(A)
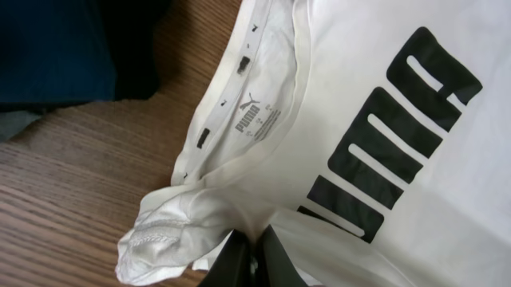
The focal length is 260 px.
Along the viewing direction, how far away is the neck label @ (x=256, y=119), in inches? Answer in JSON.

{"result_in": 7.6}

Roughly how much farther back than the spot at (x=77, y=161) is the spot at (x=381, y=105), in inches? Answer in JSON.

{"result_in": 1.9}

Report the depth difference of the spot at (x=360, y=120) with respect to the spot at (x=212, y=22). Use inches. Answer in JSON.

{"result_in": 1.6}

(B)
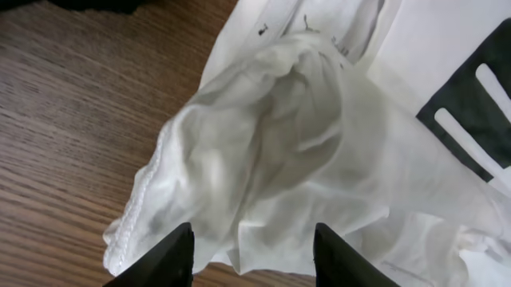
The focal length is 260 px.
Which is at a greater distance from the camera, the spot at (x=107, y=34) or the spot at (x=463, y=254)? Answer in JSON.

{"result": "spot at (x=463, y=254)"}

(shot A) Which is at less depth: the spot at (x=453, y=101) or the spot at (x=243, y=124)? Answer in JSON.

{"result": "spot at (x=243, y=124)"}

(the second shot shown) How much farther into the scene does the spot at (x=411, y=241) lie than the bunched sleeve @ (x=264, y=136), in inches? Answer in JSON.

{"result_in": 1.6}

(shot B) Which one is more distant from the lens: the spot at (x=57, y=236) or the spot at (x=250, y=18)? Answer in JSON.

{"result": "spot at (x=57, y=236)"}

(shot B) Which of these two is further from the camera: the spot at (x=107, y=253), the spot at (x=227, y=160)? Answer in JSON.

{"result": "spot at (x=107, y=253)"}

